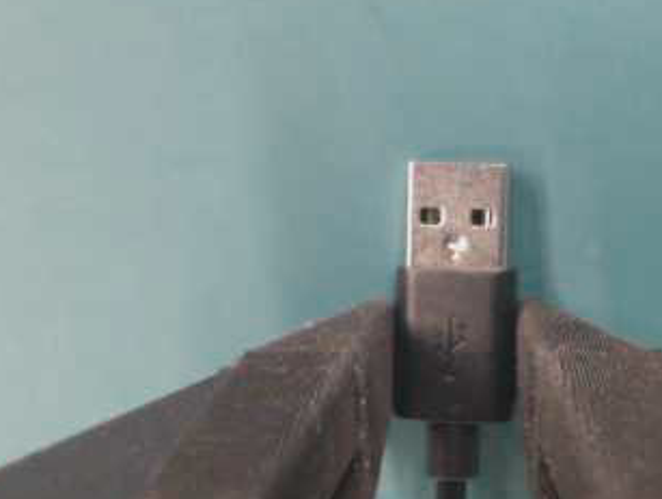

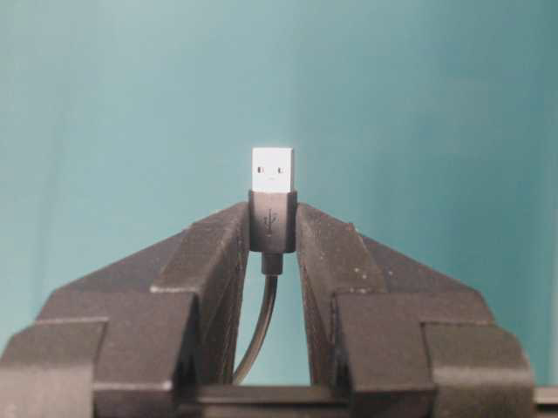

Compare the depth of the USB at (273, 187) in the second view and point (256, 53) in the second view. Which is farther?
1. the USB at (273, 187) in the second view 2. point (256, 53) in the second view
2. point (256, 53) in the second view
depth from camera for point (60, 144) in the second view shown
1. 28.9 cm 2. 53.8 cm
1. 28.9 cm
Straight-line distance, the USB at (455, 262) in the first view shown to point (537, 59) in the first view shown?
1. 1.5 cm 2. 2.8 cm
2. 2.8 cm
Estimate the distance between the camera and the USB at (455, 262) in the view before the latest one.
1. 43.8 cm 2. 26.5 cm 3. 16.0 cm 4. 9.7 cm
3. 16.0 cm
